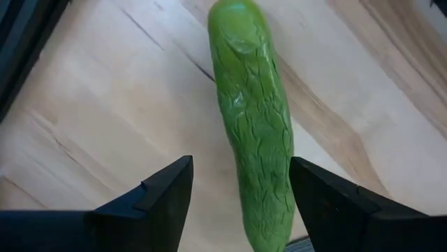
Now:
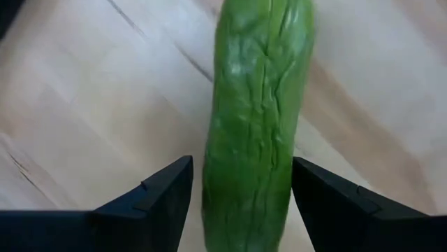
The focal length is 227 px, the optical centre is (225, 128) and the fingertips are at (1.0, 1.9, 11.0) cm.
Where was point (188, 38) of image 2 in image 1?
[187, 41]
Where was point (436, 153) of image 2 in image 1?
[372, 130]
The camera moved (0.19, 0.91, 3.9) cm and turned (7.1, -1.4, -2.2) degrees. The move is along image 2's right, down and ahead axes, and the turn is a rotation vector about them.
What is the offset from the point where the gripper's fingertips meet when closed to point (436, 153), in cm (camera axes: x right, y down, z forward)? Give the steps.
Same point in image 1: (372, 130)
Lens distortion: small
Corrected for the turn = (372, 130) rotated by (-7.1, 1.4, 2.2) degrees = (381, 165)
Parallax in x = 381 − 436 = -55 px
Pixels from centre = 381 − 225 = 156 px
Depth = (focal length × move right − pixels from centre × move ahead) / parallax = (227 × 0.19 − 156 × 3.9) / (-55) = (43.13 − 608.4) / (-55) = -565.27 / (-55) = 10.3 cm
Right of the camera = (x − centre x) × depth / focal length = (436 − 225) × 10.3 / 227 = 9.6 cm
Down from the camera = (y − centre y) × depth / focal length = (153 − 128) × 10.3 / 227 = 1.1 cm
Offset = (right, down, depth) − fingertips = (9.6, 1.1, 10.3) − (1.0, 1.9, 11.0) = (8.6, -0.8, -0.7) cm
Between the fingers? no
